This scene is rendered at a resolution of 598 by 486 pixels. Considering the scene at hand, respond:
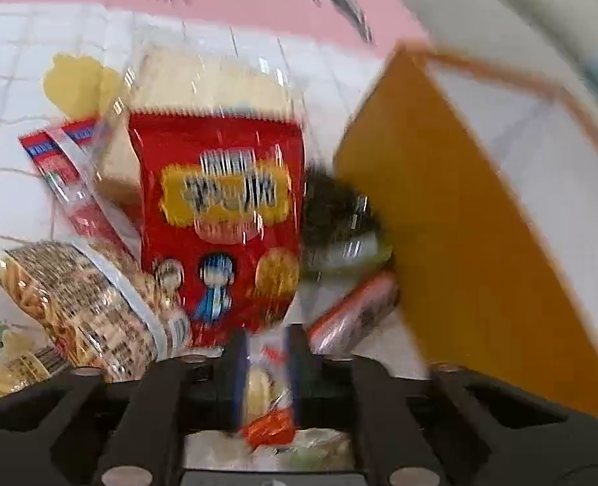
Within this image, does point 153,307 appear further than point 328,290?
No

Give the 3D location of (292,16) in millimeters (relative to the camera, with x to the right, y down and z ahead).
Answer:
(-6, -254, 508)

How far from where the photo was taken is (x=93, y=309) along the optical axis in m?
0.176

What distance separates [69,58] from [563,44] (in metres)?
0.954

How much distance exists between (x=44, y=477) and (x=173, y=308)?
6.23 inches

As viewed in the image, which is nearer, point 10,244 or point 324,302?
point 10,244

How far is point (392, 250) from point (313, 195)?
6.2cm

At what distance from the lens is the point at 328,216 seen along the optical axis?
1.032 ft

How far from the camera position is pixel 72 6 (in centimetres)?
37.4

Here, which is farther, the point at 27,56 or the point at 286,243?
the point at 27,56

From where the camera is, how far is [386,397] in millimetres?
86

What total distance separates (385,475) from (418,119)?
10.00 inches

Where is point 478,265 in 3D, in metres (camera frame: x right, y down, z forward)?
(0.096, 0.013, 0.250)

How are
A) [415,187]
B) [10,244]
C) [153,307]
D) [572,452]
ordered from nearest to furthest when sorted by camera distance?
[572,452]
[153,307]
[10,244]
[415,187]

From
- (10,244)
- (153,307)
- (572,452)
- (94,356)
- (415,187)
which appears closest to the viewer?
(572,452)

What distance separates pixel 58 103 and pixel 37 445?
0.982 feet

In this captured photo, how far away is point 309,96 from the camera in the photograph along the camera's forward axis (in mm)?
419

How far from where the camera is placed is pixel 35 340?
19.3 cm

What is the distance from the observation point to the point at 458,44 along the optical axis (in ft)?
2.189

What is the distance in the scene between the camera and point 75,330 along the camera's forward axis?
165mm

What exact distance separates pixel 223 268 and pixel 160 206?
0.044 metres

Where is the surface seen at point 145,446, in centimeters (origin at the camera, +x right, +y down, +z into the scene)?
(-2.3, 3.1, 6.7)

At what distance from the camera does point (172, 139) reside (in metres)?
0.225
